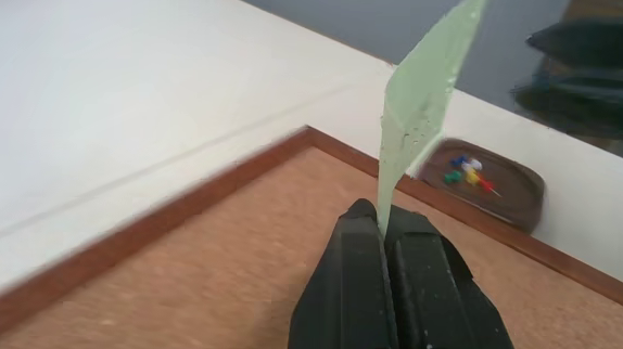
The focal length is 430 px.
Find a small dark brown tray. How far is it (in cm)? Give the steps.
Pixel: (520, 185)
Edge pixels: (432, 154), (541, 207)
Apparent size = sqrt((541 - 432)^2 + (207 - 154)^2) = 121 px
Real size ≈ 8.7 cm
Depth = focal length * real size / apparent size = 430 * 8.7 / 121 = 30.9 cm
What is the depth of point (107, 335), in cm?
15.6
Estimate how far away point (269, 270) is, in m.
0.198
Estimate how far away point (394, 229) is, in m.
0.077
